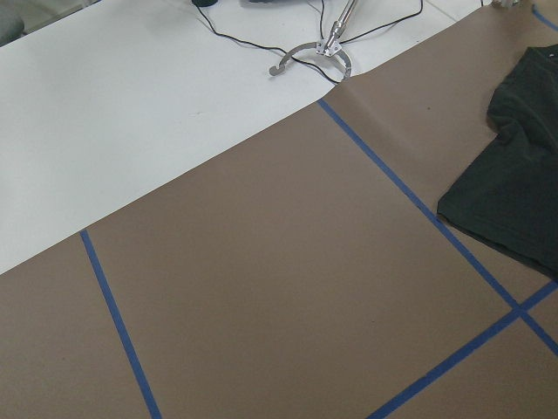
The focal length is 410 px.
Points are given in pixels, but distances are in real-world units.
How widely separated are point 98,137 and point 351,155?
508 millimetres

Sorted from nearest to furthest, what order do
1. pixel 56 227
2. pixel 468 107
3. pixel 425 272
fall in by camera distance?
pixel 425 272 → pixel 468 107 → pixel 56 227

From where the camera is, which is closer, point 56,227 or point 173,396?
point 173,396

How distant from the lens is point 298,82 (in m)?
0.81

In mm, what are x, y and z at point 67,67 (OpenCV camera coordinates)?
(-473, -322, 902)

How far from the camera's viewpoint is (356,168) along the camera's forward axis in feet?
1.87

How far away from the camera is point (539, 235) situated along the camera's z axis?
1.615 feet

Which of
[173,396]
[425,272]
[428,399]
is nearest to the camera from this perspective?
[428,399]

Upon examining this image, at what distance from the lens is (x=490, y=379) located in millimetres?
427

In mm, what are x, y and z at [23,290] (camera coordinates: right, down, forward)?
(-337, 103, 534)

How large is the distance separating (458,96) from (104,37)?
2.583 ft

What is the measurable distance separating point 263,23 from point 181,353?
72.9 centimetres

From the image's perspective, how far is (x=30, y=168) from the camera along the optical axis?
77.6cm

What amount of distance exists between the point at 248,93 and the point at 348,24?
0.914 ft

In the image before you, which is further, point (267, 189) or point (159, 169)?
point (159, 169)

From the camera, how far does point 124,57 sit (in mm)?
898

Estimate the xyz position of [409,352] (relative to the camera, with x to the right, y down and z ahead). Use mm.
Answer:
(143, 155, 448)

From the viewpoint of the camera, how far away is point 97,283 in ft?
1.73

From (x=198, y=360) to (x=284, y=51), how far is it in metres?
0.64

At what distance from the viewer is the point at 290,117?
0.63 meters

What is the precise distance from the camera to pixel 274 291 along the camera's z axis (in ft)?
1.63

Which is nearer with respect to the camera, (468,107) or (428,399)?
(428,399)

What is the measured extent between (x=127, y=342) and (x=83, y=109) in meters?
0.55
